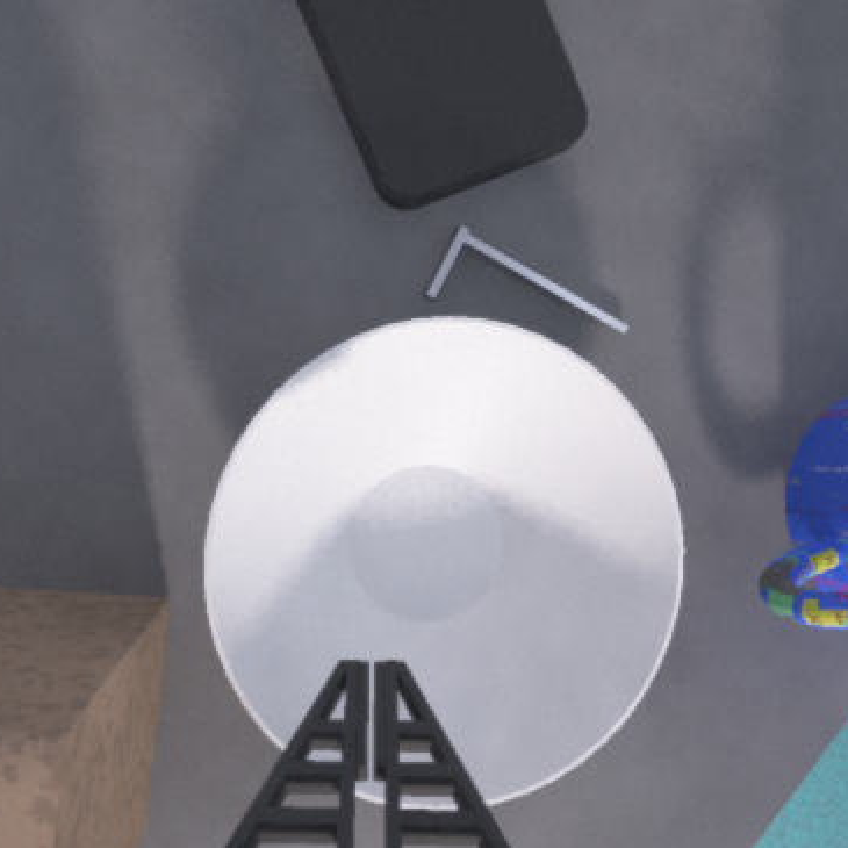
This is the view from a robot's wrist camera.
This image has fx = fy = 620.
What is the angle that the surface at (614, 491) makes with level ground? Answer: ~44°
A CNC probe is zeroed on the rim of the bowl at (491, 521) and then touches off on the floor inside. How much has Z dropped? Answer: ~35 millimeters
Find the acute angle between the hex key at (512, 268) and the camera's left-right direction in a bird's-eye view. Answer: ~27°
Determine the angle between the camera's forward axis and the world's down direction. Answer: ~13°
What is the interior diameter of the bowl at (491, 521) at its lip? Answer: ~131 millimeters
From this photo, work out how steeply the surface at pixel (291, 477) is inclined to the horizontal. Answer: ~40°
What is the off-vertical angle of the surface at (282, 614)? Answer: ~50°
